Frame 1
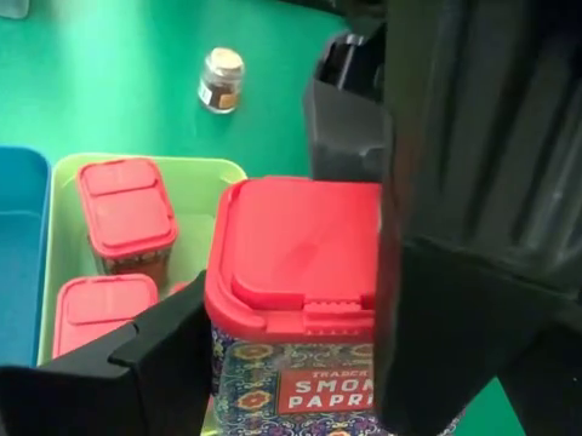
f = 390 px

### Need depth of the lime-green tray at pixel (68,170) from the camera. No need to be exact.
27 centimeters

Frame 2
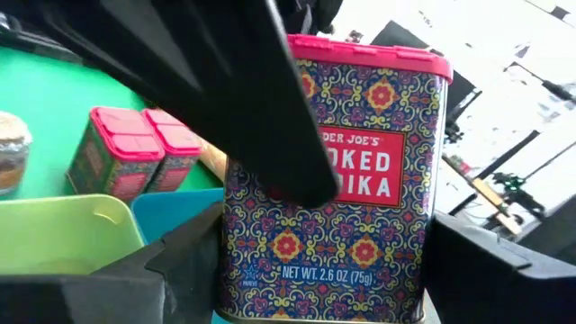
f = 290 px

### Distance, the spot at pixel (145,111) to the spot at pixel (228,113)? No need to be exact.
28 centimeters

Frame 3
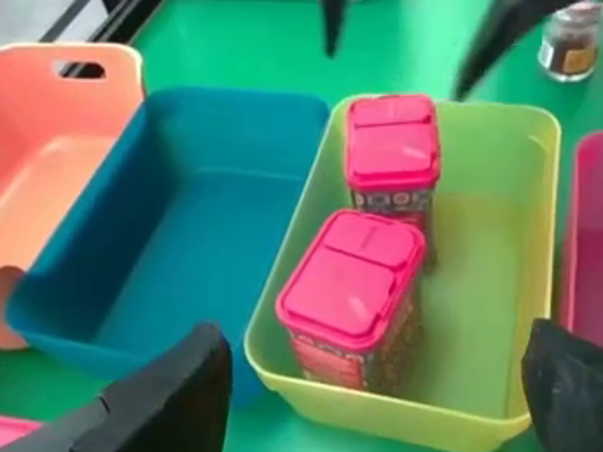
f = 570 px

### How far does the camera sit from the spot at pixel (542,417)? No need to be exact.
9 centimeters

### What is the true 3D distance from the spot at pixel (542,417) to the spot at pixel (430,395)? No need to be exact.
21 centimeters

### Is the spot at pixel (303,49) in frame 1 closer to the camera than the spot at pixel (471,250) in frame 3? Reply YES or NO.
NO

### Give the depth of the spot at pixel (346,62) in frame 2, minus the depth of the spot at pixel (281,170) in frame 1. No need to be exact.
-35 centimeters

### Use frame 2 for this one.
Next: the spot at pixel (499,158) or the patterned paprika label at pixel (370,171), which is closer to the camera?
The patterned paprika label at pixel (370,171)

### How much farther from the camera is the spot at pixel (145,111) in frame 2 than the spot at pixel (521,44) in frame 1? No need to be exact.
26 centimeters

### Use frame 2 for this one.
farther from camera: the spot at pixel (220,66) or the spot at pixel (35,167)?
The spot at pixel (35,167)

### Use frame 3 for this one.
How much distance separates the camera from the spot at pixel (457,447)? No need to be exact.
26 centimeters

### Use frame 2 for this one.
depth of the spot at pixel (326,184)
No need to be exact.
7 centimeters

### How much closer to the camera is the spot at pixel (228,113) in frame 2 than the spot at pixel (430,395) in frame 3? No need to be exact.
22 centimeters

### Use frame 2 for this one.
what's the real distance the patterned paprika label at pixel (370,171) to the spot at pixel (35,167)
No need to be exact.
33 centimeters

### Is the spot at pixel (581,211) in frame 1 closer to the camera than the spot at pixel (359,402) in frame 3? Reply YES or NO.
YES

